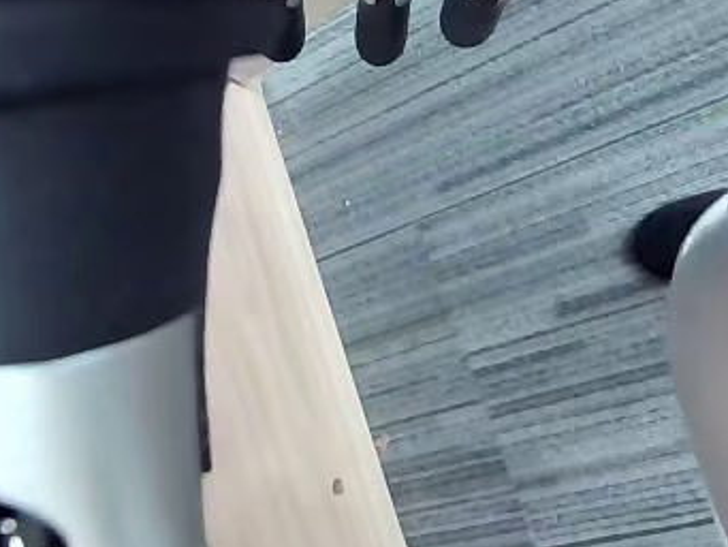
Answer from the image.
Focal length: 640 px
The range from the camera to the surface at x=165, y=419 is 6.5cm.
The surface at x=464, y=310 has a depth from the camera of 64.1cm.
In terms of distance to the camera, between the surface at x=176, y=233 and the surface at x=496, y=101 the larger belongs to the surface at x=496, y=101.
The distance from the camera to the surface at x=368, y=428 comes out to 67.1cm.
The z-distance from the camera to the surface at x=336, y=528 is 61.6cm.
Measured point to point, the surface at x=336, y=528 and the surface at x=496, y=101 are 42.5cm apart.
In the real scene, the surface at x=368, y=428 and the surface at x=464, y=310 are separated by 15.4cm, point to point.
